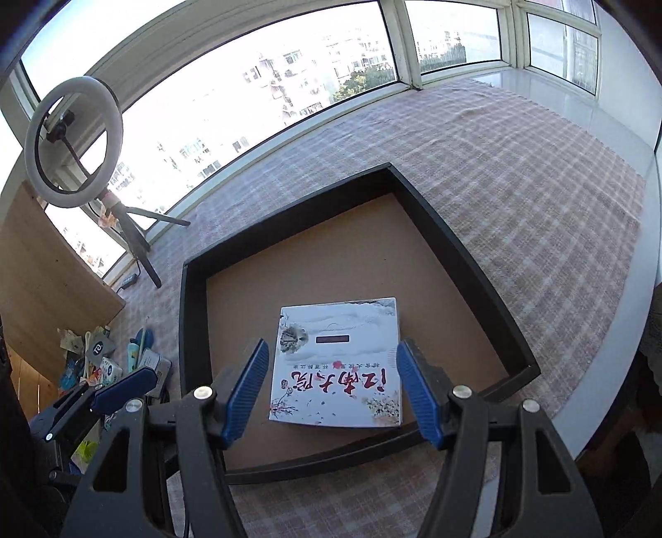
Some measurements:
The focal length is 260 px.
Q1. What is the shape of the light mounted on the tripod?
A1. A circular ring

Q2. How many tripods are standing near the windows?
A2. There is one tripod near the windows.

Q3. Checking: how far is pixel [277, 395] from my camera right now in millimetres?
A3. 218 millimetres

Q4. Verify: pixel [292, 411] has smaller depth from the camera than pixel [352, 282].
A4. yes

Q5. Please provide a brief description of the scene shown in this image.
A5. A robotic gripper with blue-padded fingers is positioned around a white box with red lettering, which rests in a dark-rimmed tray on a checked cloth beside large windows.

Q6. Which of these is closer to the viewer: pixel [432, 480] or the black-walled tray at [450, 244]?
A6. pixel [432, 480]

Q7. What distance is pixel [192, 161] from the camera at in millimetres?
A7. 497 millimetres

